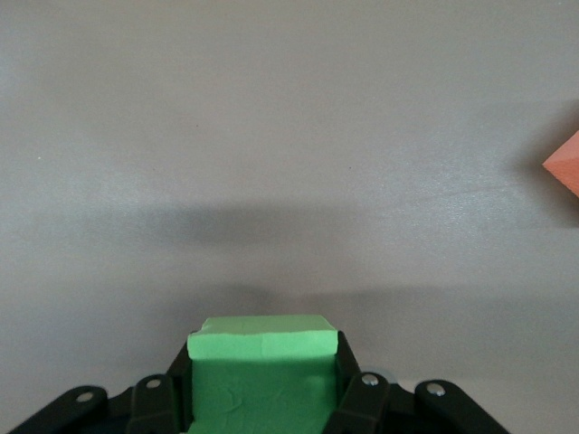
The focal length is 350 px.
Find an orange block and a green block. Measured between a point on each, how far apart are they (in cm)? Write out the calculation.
Orange block: at (562, 163), depth ≈ 21.5 cm
Green block: at (264, 371), depth ≈ 12.8 cm
Gap in the image plane ≈ 20.0 cm
Depth gap = 21.5 - 12.8 = 8.7 cm
Straight-line distance = √(gap in the image plane² + depth gap²) = √(20.0² + 8.7²) = 21.8 cm
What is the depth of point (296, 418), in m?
0.13
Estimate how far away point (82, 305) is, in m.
0.28
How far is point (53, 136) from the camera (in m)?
0.28
